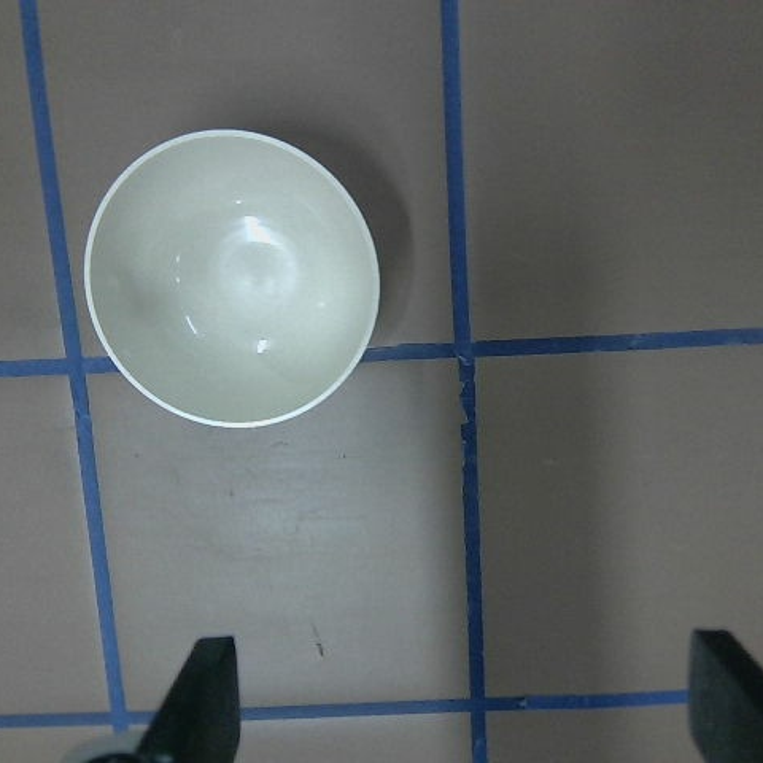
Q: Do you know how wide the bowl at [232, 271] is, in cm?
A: around 15.1cm
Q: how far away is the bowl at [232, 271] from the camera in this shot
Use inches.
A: around 17.5in
